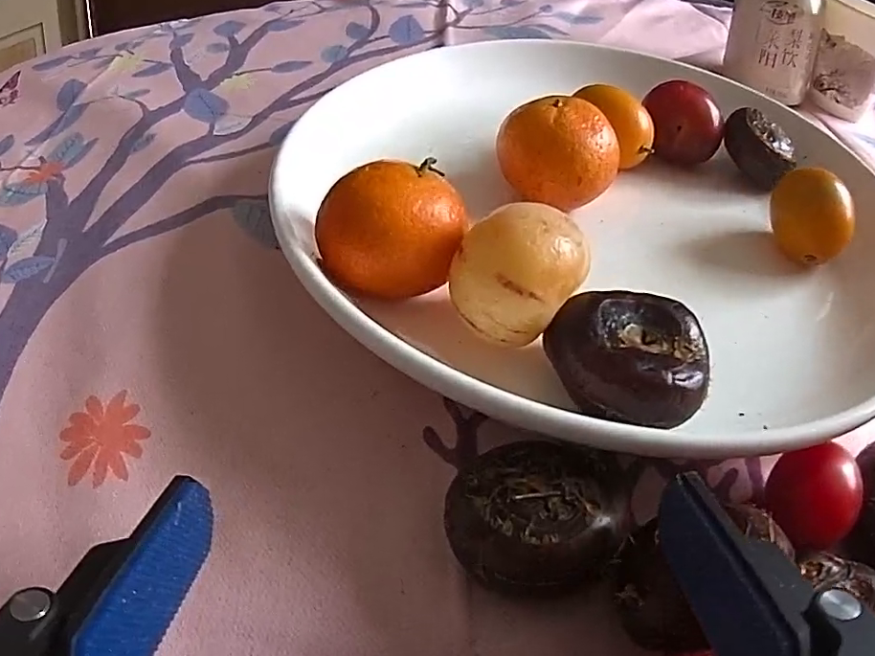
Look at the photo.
- Suppose a gust pushed the wrinkled dark purple fruit seen at (539, 517) rightward in the camera's view. Would that bring it nearer to the mandarin seen at (391, 223) side to side?
- No
- If a vertical crop line were drawn between the wrinkled dark purple fruit seen at (539, 517) and the mandarin seen at (391, 223), which side, left or right, should you keep to retain the wrinkled dark purple fruit seen at (539, 517)?
- Right
